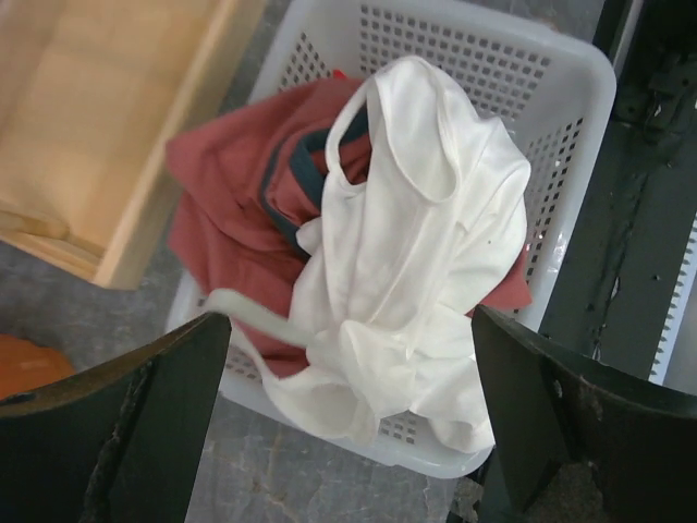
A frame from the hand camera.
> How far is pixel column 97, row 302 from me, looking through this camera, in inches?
17.9 inches
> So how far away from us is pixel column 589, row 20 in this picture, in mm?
430 millimetres
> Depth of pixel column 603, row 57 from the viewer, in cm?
31.9 centimetres
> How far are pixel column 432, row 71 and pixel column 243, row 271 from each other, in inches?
7.7 inches
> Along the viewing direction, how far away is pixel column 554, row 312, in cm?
40.9 centimetres
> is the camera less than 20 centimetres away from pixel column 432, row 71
no
